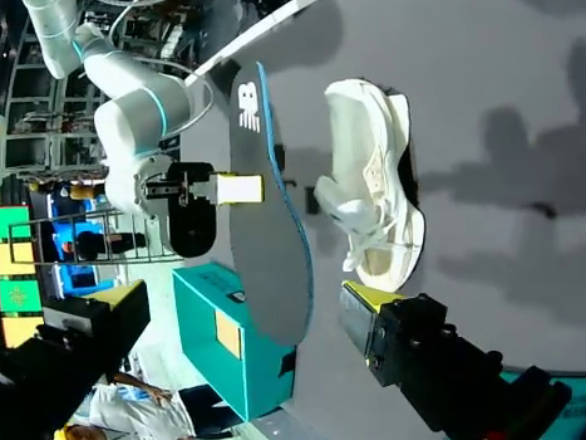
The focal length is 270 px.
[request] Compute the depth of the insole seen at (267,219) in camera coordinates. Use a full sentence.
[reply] The distance from the camera to the insole seen at (267,219) is 216 millimetres.
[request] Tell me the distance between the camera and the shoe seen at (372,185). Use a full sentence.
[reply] As far as I can tell, the shoe seen at (372,185) is 278 millimetres from the camera.
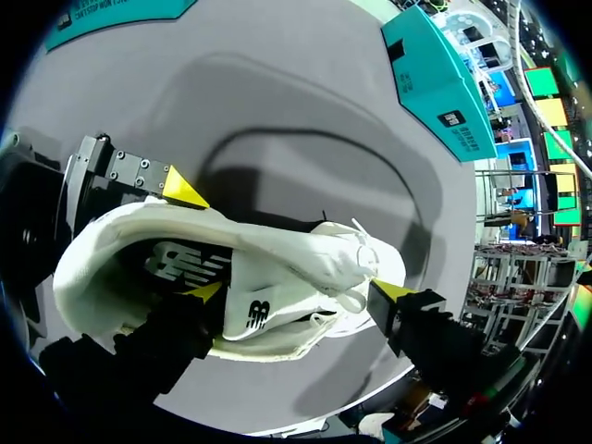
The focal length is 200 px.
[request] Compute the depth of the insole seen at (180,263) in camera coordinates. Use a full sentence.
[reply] The distance from the camera to the insole seen at (180,263) is 109 millimetres.
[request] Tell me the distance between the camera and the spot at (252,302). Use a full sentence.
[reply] As far as I can tell, the spot at (252,302) is 89 millimetres from the camera.
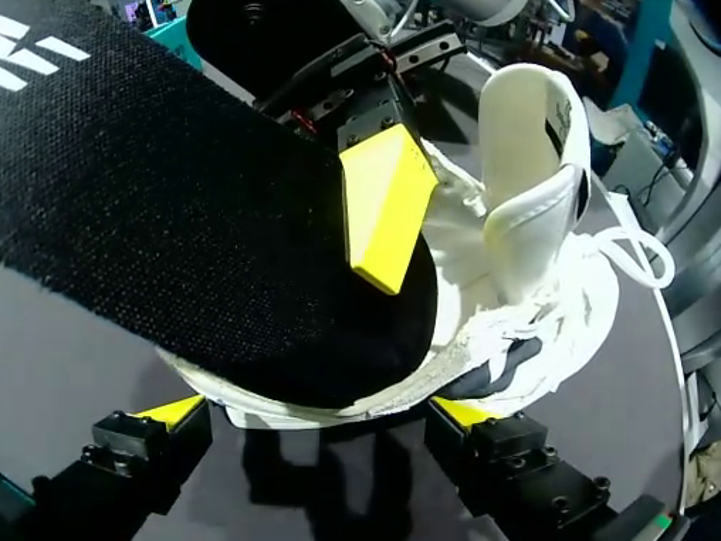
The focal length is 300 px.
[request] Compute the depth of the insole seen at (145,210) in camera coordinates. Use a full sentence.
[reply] The distance from the camera to the insole seen at (145,210) is 37 millimetres.
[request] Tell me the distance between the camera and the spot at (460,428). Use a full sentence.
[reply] As far as I can tell, the spot at (460,428) is 79 millimetres from the camera.
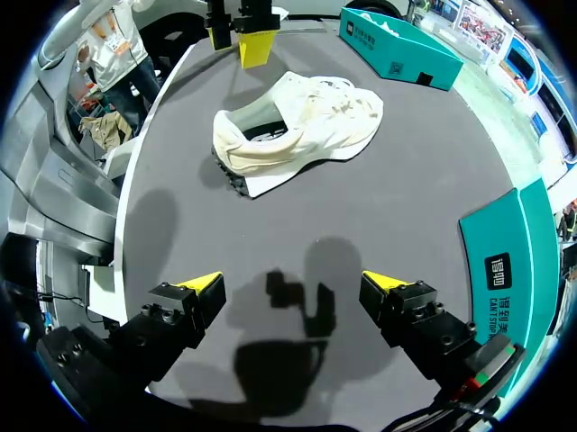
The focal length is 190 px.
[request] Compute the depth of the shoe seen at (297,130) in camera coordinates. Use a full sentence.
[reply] The distance from the camera to the shoe seen at (297,130) is 216 millimetres.
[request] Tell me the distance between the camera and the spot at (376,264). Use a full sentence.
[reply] As far as I can tell, the spot at (376,264) is 230 millimetres from the camera.
